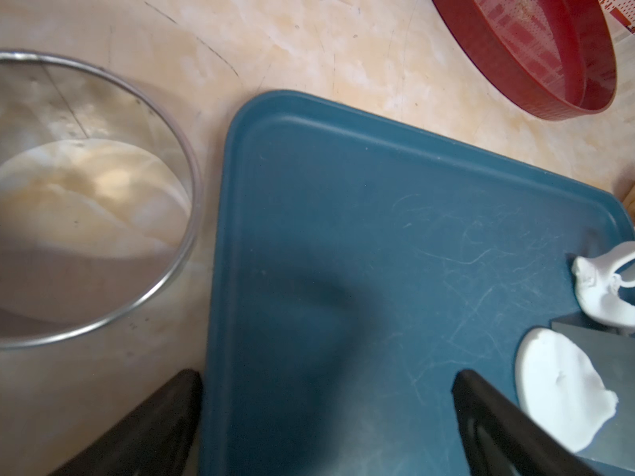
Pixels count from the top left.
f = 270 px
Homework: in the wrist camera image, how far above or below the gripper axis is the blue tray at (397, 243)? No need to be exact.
20 millimeters up
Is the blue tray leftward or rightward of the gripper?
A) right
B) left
A
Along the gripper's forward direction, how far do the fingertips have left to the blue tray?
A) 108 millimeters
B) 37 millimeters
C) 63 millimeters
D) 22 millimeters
C
